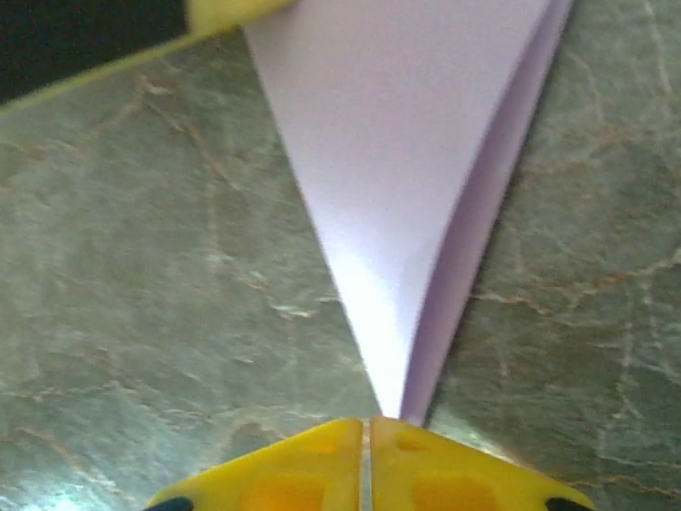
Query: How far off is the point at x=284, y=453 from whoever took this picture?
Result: 3.0 in
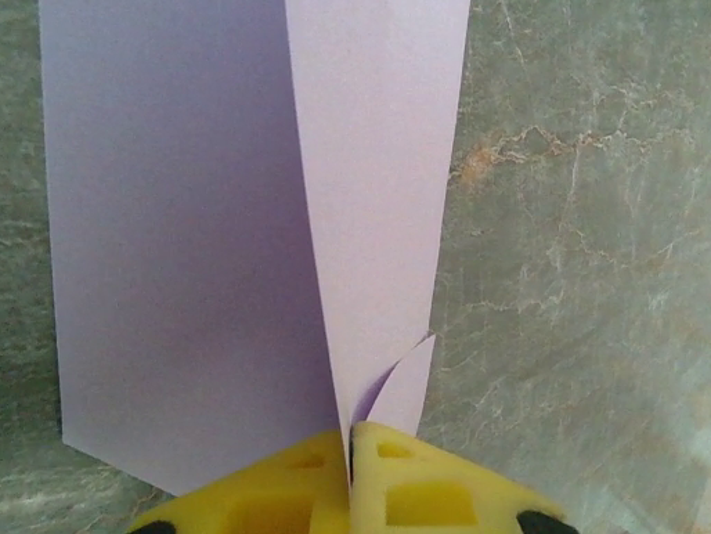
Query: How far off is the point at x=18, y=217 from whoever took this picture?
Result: 3.2 in
